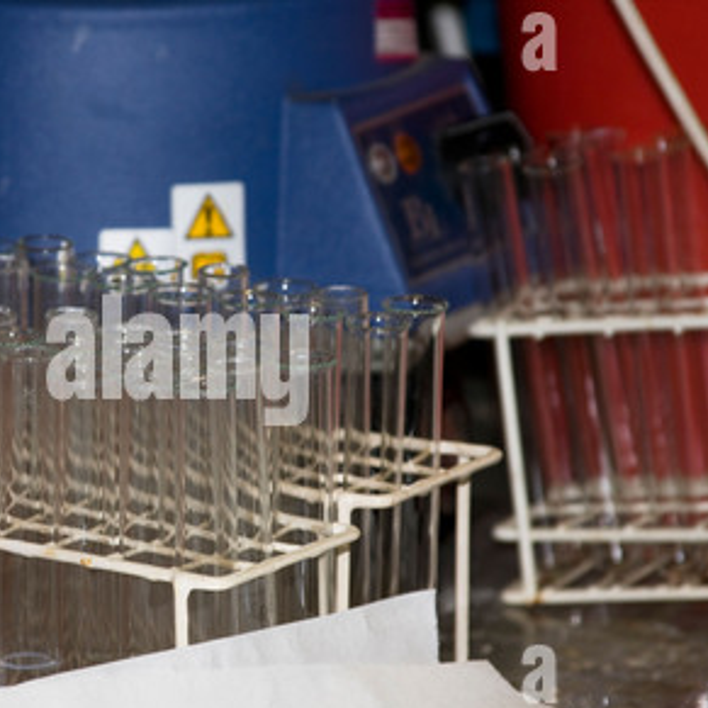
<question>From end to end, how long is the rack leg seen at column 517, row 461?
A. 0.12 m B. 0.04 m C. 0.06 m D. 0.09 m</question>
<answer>A. 0.12 m</answer>
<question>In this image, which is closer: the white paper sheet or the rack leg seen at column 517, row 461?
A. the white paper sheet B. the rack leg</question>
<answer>A. the white paper sheet</answer>
